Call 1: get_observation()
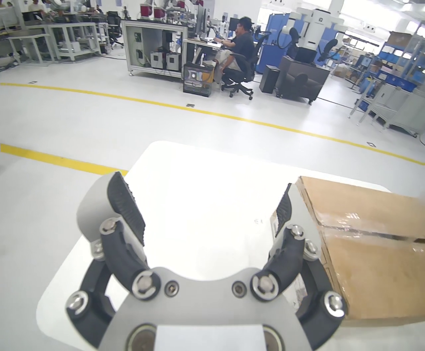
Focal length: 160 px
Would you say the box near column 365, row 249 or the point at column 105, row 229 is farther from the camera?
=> Of the box near column 365, row 249 and the point at column 105, row 229, the one with the larger depth is the box near column 365, row 249.
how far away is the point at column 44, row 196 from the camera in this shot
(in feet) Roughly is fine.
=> The camera depth at the point at column 44, row 196 is 3 feet.
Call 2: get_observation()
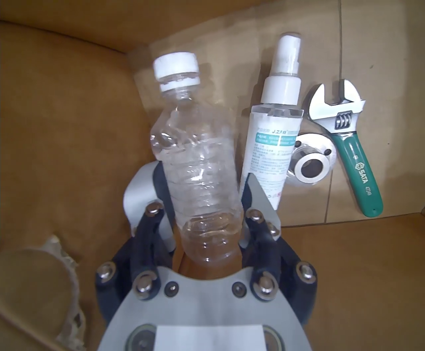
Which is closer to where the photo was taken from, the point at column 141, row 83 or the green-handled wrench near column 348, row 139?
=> Of the point at column 141, row 83 and the green-handled wrench near column 348, row 139, nearest the camera position is the green-handled wrench near column 348, row 139.
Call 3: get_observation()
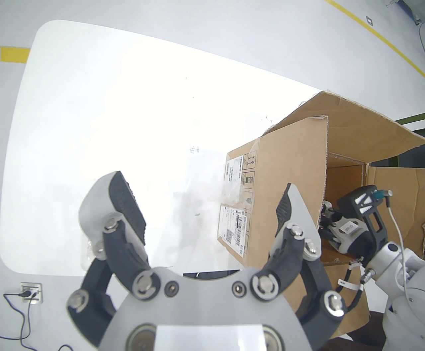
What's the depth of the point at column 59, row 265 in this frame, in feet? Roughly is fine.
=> In this image, the depth of the point at column 59, row 265 is roughly 1 foot.
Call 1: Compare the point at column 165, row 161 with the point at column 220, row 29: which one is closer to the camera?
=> When the point at column 165, row 161 and the point at column 220, row 29 are compared by distance to the camera, the closer is the point at column 165, row 161.
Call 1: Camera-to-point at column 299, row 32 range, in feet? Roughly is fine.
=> From where the picture was taken, the point at column 299, row 32 is about 9 feet away.
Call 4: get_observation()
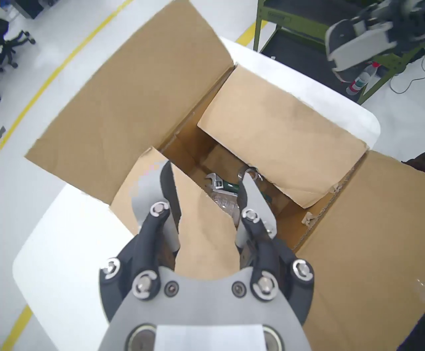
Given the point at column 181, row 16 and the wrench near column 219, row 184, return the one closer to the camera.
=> Comparing the point at column 181, row 16 with the wrench near column 219, row 184, the nearer to the camera is the point at column 181, row 16.
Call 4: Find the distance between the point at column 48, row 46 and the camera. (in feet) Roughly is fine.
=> The distance between the lens and the point at column 48, row 46 is 5 feet.
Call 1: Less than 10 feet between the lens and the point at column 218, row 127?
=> yes
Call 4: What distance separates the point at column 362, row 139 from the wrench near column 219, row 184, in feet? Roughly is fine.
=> The real-world distance between the point at column 362, row 139 and the wrench near column 219, row 184 is approximately 1 foot.
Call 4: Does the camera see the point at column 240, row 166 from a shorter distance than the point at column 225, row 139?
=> no
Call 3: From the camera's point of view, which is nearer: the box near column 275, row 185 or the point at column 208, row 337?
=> Measured from the camera, the closer of the box near column 275, row 185 and the point at column 208, row 337 is the point at column 208, row 337.
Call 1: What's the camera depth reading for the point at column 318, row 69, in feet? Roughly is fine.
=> The point at column 318, row 69 has a depth from the camera of 9 feet.
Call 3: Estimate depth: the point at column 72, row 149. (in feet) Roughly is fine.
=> In camera coordinates, the point at column 72, row 149 has a depth of 1 foot.
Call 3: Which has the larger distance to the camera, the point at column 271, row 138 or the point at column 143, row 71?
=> Between the point at column 271, row 138 and the point at column 143, row 71, the object deeper in the scene is the point at column 143, row 71.
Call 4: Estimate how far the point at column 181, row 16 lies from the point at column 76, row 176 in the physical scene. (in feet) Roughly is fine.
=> The distance separating the point at column 76, row 176 and the point at column 181, row 16 is roughly 1 foot.
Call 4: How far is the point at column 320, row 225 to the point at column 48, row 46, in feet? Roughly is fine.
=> The point at column 48, row 46 lies at a distance from the point at column 320, row 225 of about 10 feet.
